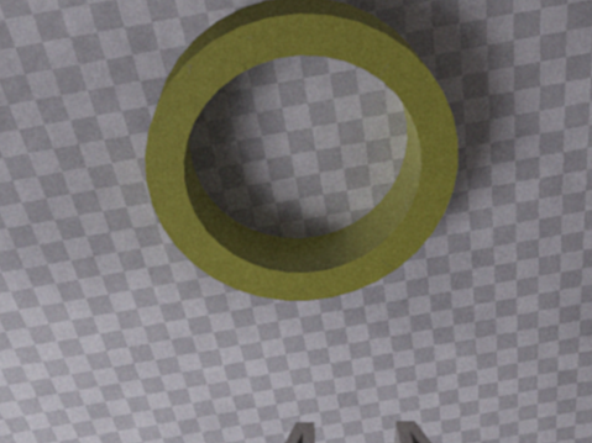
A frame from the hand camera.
Q: Estimate depth: pixel (410, 77). Use centimetres. Round it.
A: around 21 cm
Q: Estimate depth: pixel (380, 388). Use centimetres. Round it.
A: around 30 cm
Q: Estimate depth: pixel (401, 283). Use centimetres. Round it.
A: around 28 cm
Q: Estimate depth: pixel (335, 111). Use centimetres. Round it.
A: around 24 cm
Q: Estimate depth: pixel (523, 399). Use centimetres. Round it.
A: around 31 cm
Q: Estimate depth: pixel (464, 179). Use centimetres. Round it.
A: around 26 cm
